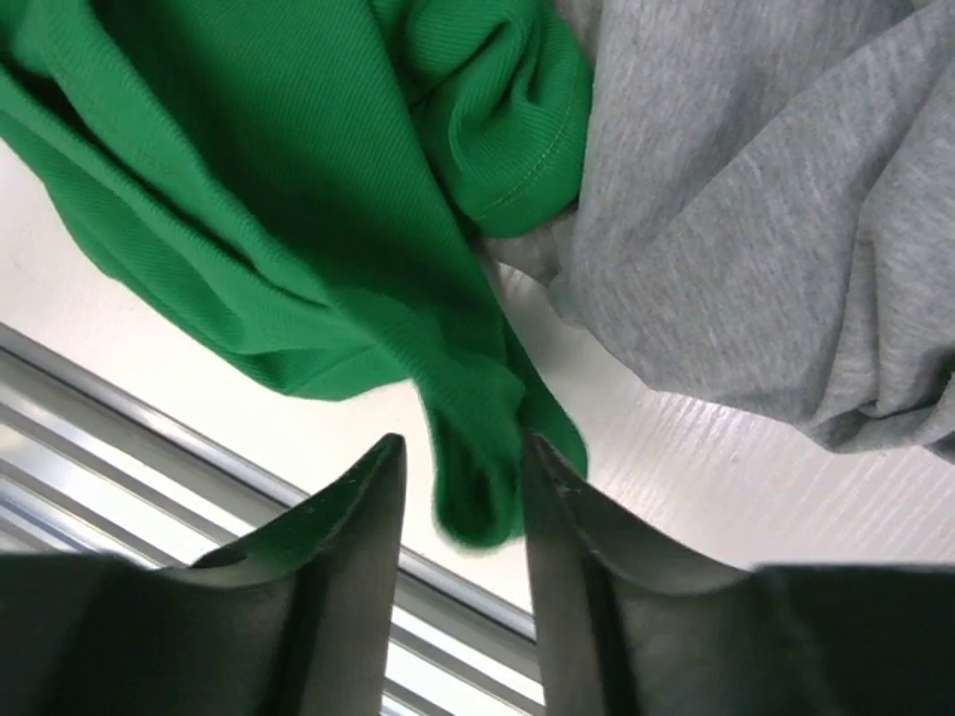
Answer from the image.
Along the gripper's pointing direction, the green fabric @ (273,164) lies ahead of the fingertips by 3.1 in.
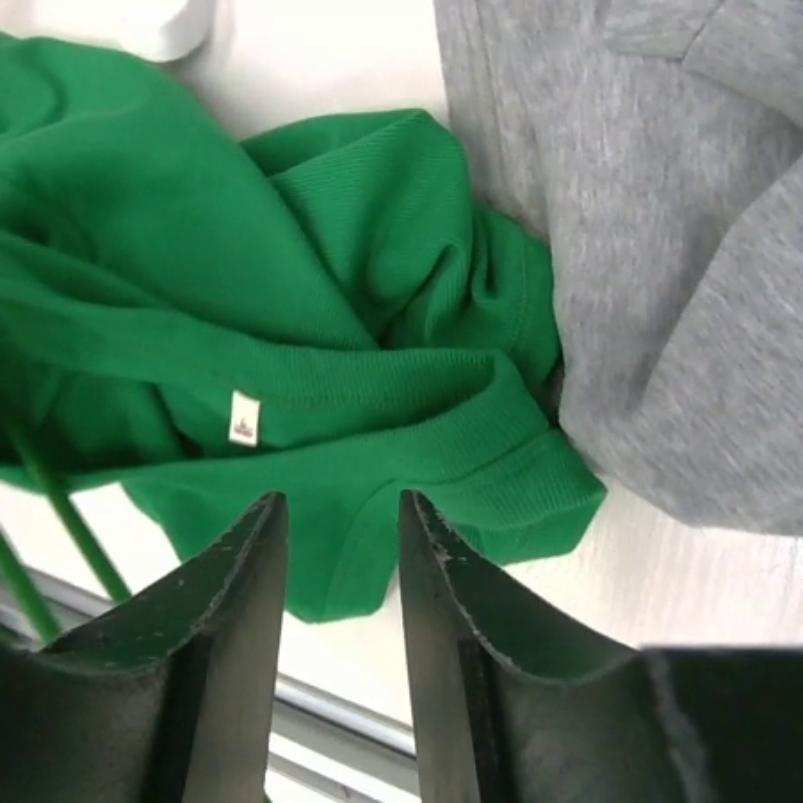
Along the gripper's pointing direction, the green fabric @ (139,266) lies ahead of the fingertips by 5.4 in.
